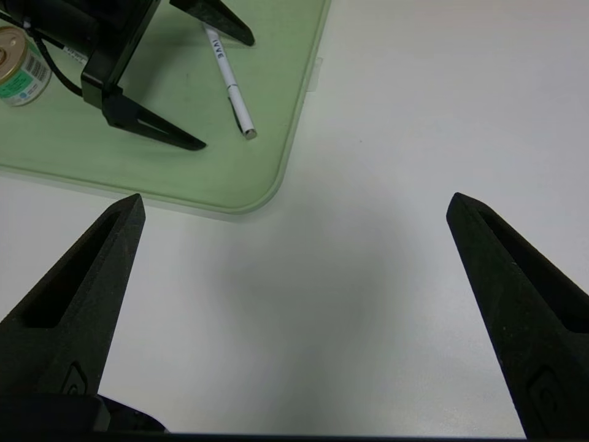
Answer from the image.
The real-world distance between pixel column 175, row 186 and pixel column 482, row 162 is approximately twenty-two centimetres.
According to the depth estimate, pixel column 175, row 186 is thirty centimetres from the camera.
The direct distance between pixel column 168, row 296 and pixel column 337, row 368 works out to thirteen centimetres.
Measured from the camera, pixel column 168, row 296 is twenty-eight centimetres away.
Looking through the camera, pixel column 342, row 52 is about thirty-one centimetres away.
